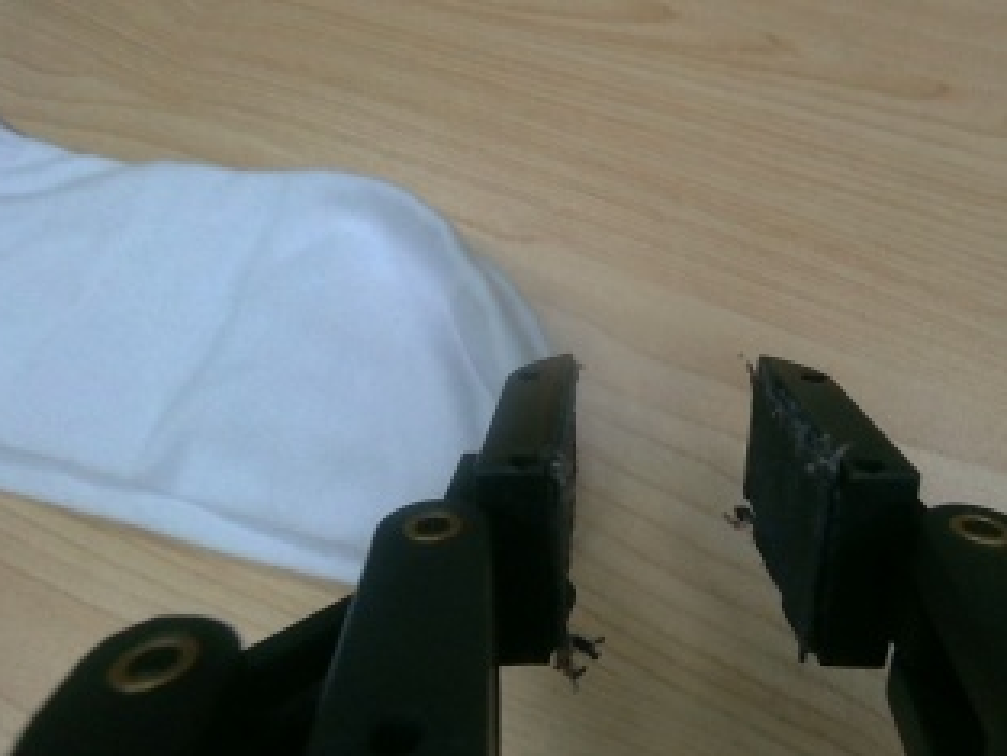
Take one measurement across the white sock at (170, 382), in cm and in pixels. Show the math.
Real span: about 9.1 cm
Opposite edges: (127, 524), (237, 170)
Apparent span = sqrt((237 - 127)^2 + (524 - 170)^2) = 371 px
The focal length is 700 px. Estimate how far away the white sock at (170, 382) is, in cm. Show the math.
Depth = focal length * real span / apparent span = 700 * 9.1 / 371 = 17.2 cm
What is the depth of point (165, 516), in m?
0.152
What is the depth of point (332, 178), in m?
0.174
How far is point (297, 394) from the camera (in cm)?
16.2
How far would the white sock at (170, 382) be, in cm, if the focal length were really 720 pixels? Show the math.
Depth = focal length * real span / apparent span = 720 * 9.1 / 371 = 17.7 cm
